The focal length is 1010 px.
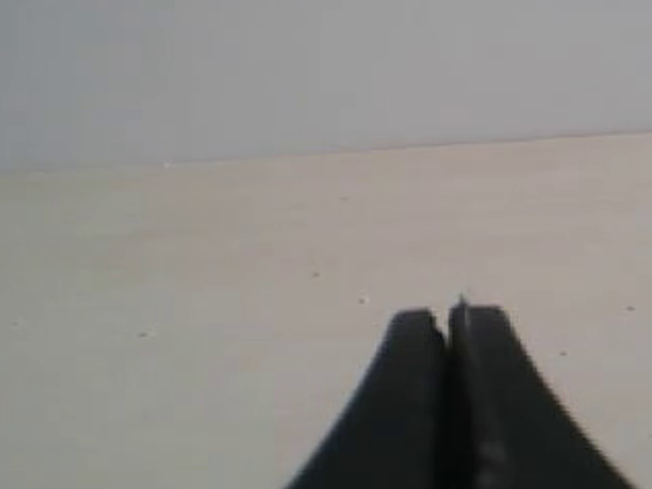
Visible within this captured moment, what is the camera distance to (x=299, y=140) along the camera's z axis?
71.3 centimetres

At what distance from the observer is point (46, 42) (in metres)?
0.69

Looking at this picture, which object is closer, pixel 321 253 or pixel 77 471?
pixel 77 471

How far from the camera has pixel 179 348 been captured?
0.54 metres

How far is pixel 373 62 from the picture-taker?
2.200ft

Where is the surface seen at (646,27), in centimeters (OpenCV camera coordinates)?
(20.9, -14.0, 63.3)

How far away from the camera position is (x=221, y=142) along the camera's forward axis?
720 millimetres

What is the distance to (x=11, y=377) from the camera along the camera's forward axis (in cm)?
53.4

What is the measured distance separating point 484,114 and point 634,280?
0.641ft

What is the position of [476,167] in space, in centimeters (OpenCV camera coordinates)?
(10.0, -5.1, 66.9)

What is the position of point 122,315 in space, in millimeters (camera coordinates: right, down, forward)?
(-108, 36, 570)

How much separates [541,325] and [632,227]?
0.11 meters

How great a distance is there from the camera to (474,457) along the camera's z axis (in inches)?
3.46

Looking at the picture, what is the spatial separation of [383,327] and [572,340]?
96mm

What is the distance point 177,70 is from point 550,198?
26.5 cm

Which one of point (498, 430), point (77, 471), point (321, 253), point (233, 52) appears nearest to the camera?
point (498, 430)

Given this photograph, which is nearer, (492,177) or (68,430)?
(68,430)

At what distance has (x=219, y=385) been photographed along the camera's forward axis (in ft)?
1.65

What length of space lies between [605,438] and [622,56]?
1.005 feet

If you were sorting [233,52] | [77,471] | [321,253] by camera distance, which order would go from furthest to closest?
[233,52]
[321,253]
[77,471]

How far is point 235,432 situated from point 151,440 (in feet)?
0.12

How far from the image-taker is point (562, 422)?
90 mm

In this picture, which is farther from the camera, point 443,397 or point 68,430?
point 68,430
